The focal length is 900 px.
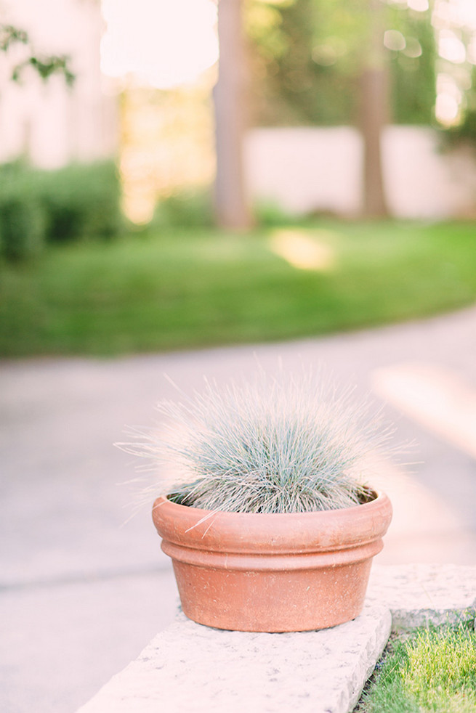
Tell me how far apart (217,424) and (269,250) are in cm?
1179

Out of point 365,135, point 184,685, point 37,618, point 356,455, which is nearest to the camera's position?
point 184,685

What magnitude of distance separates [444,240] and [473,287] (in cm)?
357

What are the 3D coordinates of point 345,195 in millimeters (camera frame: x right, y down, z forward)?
(3118, -4667, 26156)

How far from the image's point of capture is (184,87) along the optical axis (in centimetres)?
3294

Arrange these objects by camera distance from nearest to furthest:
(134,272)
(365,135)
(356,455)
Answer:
(356,455), (134,272), (365,135)

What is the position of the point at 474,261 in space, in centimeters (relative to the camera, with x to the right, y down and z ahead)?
(413, -166, 1578)

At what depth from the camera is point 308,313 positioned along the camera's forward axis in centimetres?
1195

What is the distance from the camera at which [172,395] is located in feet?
26.1

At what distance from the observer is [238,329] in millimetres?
11266

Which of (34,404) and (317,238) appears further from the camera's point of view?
(317,238)

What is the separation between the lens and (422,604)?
9.62 ft

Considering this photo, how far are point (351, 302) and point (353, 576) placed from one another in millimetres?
9970

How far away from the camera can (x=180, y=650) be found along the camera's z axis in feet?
8.48

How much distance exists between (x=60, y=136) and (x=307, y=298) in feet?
24.8

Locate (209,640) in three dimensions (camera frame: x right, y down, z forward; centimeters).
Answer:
(-8, 84, 266)

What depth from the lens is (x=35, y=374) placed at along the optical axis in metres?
9.39

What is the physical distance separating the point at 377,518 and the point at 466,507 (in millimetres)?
2159

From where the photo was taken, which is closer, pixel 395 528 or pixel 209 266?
pixel 395 528

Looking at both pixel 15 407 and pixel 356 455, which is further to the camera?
pixel 15 407

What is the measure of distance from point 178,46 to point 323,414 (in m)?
26.2

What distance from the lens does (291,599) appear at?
2641 mm

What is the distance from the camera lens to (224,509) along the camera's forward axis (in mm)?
2697
